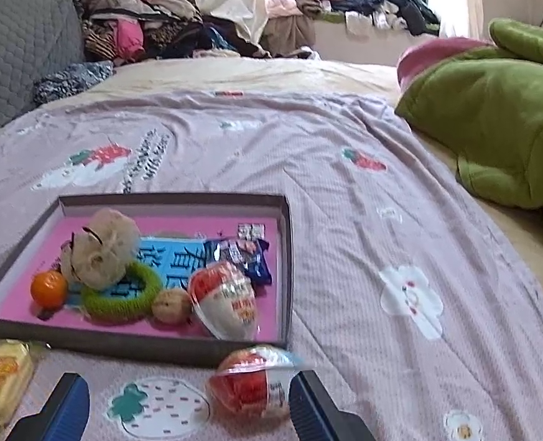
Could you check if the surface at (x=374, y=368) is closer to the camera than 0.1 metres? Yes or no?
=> No
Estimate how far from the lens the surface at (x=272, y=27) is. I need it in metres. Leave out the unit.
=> 2.404
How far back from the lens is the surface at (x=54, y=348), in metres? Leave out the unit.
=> 0.280
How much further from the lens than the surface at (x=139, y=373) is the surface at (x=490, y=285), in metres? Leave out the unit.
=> 0.093
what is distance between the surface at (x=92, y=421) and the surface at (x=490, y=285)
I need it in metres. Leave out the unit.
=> 0.399
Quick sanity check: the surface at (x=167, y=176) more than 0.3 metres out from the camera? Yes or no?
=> Yes
